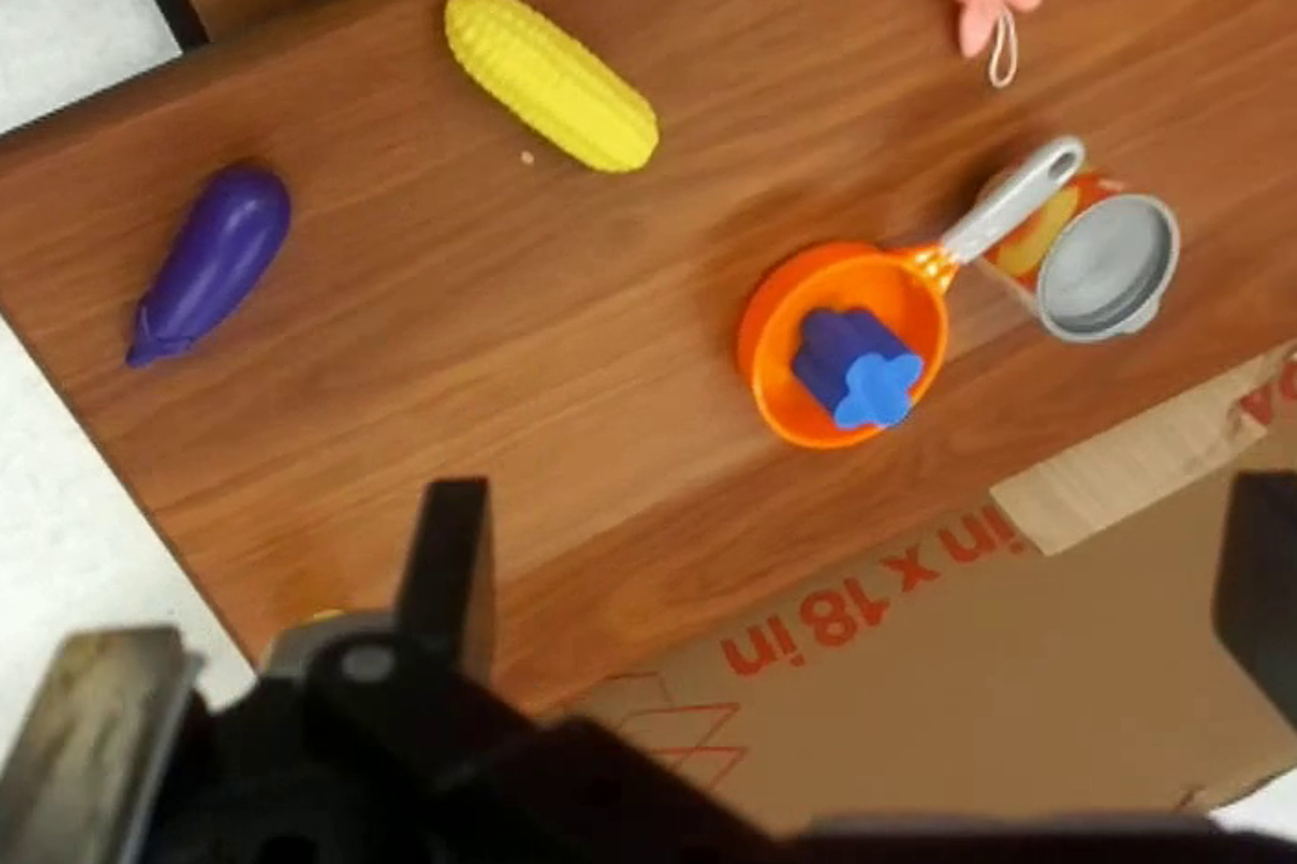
Printing this photo line by line beginning at the top, would the purple eggplant toy @ 217,261 start printing earlier than the yellow corn toy @ 551,81?
A: no B: yes
A
Reading the picture as a north-up map, is the purple eggplant toy @ 217,261 further north than the yellow corn toy @ 551,81?
A: no B: yes
A
Approaching the yellow corn toy @ 551,81 to sweep it over to the purple eggplant toy @ 217,261: come at it from the left or right, in camera terms?
A: right B: left
A
